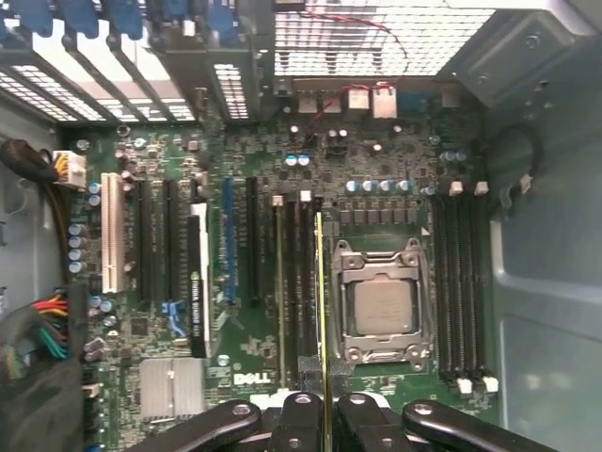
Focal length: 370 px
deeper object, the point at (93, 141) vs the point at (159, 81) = The point at (93, 141).
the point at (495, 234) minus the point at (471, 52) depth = 7 cm.
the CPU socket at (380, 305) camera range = 28 cm.
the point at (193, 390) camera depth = 27 cm.
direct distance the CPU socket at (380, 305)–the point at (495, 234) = 11 cm.
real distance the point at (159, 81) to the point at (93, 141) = 10 cm.
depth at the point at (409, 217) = 29 cm.
